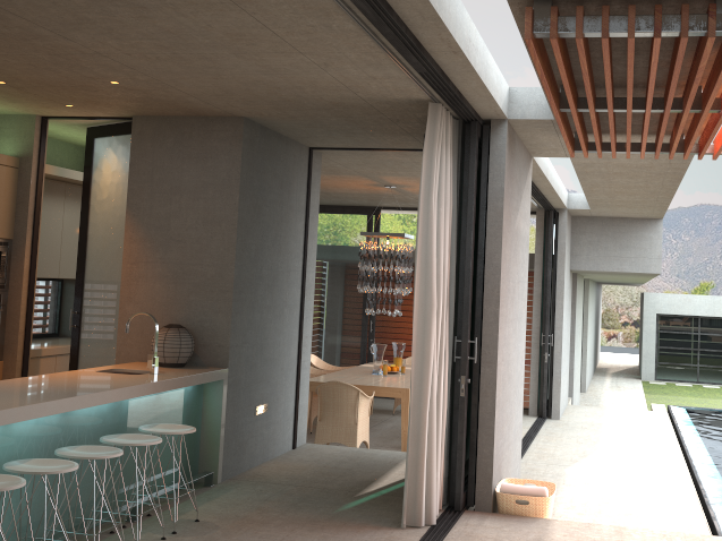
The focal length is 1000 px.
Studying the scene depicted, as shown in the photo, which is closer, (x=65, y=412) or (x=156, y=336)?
(x=65, y=412)

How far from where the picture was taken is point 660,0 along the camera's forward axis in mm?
4328

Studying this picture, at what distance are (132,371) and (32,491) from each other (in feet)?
7.63

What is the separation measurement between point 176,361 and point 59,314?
133 inches

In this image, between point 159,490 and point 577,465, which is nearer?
point 159,490

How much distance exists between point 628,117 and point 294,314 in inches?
173

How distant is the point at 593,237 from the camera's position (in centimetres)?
1687

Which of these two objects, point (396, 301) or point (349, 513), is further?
point (396, 301)

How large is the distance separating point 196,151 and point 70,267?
2511mm

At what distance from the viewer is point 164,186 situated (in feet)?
27.3

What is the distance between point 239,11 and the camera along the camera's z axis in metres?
4.90

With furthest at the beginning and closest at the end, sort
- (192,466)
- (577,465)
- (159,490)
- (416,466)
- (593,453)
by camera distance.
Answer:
1. (593,453)
2. (577,465)
3. (192,466)
4. (159,490)
5. (416,466)

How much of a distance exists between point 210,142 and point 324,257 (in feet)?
30.2

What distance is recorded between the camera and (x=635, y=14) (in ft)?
14.0

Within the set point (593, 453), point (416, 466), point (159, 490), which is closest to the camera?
point (416, 466)

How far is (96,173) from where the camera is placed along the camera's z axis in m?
9.08

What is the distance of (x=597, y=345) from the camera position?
37.4 m

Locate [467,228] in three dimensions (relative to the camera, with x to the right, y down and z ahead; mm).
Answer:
(800, -321, 7502)

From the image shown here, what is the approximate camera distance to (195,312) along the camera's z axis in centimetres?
823

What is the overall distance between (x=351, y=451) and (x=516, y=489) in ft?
8.70

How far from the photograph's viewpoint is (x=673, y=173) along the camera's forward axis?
1047 centimetres

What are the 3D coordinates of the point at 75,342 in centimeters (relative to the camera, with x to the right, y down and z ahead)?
(-257, 64, 915)

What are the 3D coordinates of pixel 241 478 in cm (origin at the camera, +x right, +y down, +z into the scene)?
(-97, 169, 834)
